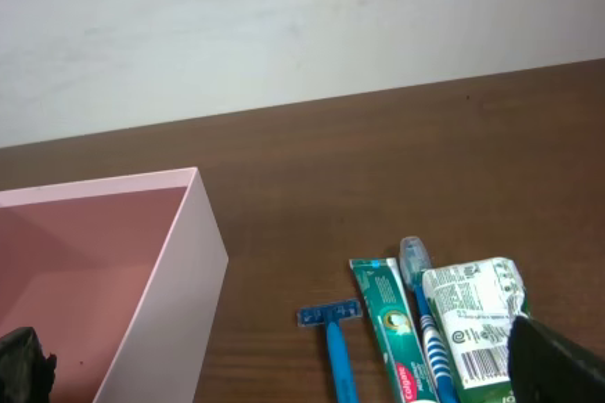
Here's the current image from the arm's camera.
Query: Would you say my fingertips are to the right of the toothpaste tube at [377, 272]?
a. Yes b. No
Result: b
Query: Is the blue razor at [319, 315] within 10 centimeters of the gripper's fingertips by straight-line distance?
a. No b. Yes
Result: a
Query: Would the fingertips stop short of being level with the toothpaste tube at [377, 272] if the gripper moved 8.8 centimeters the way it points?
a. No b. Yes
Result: b
